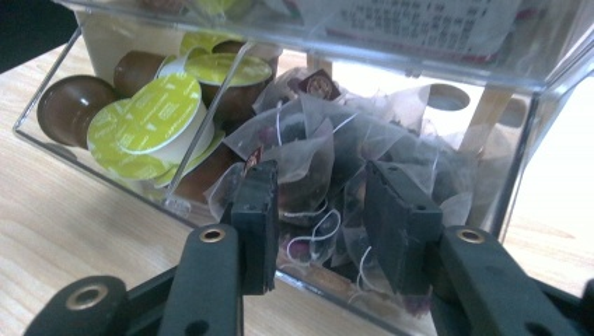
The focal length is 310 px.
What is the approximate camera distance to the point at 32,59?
44.4 cm

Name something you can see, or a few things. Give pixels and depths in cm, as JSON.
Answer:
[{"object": "tea bags", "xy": [315, 161], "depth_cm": 14.6}]

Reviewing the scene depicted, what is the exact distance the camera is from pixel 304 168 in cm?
14.2

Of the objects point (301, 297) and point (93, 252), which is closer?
point (301, 297)

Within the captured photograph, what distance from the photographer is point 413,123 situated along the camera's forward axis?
167 millimetres

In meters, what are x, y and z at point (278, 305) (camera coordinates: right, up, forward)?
(-0.011, -0.082, 0.179)

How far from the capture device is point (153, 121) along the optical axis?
6.24 inches

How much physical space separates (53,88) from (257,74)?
0.131 m

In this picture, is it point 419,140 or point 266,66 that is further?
point 266,66

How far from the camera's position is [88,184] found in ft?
0.850

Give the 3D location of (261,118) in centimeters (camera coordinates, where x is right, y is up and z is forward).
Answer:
(-2.0, 2.8, 17.1)

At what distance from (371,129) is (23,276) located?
24.6cm

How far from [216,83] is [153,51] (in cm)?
8.8

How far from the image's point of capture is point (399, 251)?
7.4 centimetres

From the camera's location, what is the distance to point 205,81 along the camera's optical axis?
171 mm

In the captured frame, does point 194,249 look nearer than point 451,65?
Yes

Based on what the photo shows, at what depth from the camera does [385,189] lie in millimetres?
83

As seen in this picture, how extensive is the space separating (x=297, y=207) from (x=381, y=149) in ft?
0.172
